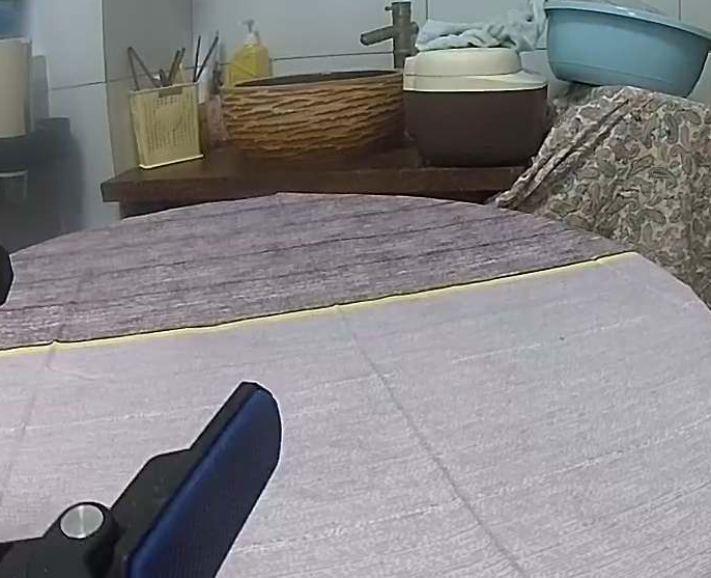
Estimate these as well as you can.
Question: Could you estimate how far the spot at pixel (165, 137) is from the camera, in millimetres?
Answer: Depth: 1249mm.

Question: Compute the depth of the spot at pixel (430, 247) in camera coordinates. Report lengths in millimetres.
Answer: Approximately 644mm.

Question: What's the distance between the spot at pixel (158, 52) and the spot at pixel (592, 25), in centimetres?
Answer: roughly 93.4cm

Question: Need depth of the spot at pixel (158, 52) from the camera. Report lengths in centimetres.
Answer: 132.6cm.

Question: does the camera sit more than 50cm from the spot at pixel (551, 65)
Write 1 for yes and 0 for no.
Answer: 1

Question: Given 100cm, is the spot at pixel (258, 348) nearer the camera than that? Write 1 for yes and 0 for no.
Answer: 1

